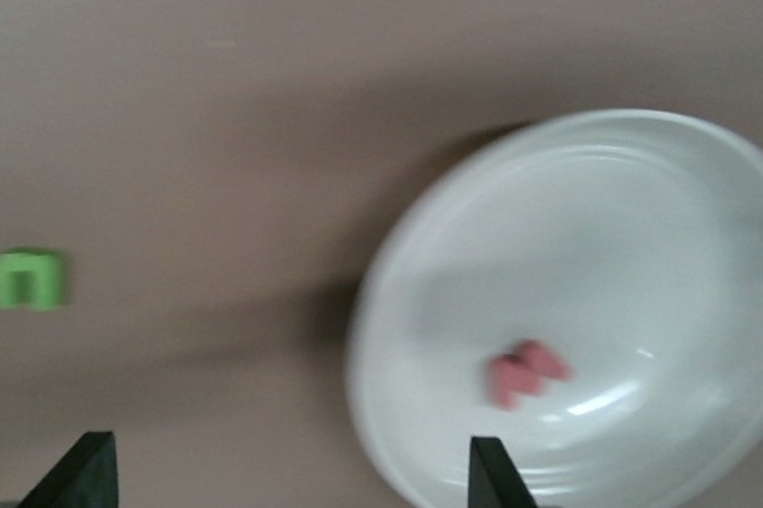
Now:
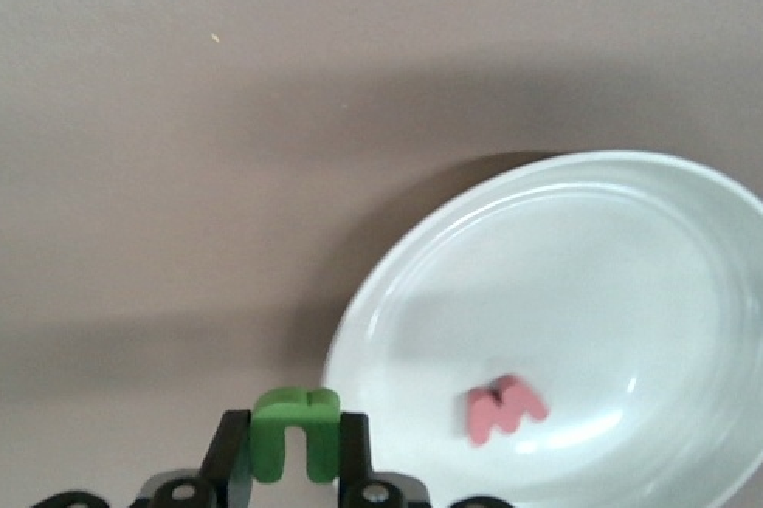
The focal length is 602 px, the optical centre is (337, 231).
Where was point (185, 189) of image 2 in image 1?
[206, 190]
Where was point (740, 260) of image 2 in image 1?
[739, 210]
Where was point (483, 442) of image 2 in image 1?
[510, 407]
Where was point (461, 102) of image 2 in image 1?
[459, 84]
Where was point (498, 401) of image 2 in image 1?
[521, 367]
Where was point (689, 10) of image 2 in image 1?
out of view
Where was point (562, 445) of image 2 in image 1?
[586, 406]
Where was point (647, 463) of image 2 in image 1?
[671, 417]
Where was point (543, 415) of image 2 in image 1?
[566, 378]
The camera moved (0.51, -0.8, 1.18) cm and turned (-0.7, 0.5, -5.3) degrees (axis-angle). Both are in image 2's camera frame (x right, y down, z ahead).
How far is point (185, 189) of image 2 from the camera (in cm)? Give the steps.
In image 1: (206, 190)
Lens distortion: small
Without the rotation = (206, 190) rotated by (0.7, -0.5, 5.3) degrees = (205, 170)
Shift in x = 205 - 185 = 20 px
Pixels from centre = 205 - 337 = -132 px
Depth = (focal length * move right - pixels from centre * move ahead) / shift = (602 * 0.51 - (-132) * 1.18) / 20 = (307.02 - (-155.76)) / 20 = 462.78 / 20 = 23.1 cm
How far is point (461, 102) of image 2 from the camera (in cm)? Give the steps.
In image 1: (459, 84)
Lens distortion: small
Without the rotation = (459, 84) rotated by (0.7, -0.5, 5.3) degrees = (467, 88)
Shift in y = 88 - 102 = -14 px
Pixels from centre = 88 - 231 = -143 px
Depth = (focal length * move down - pixels from centre * move ahead) / shift = (602 * (-0.8) - (-143) * 1.18) / (-14) = (-481.6 - (-168.74)) / (-14) = -312.86 / (-14) = 22.3 cm
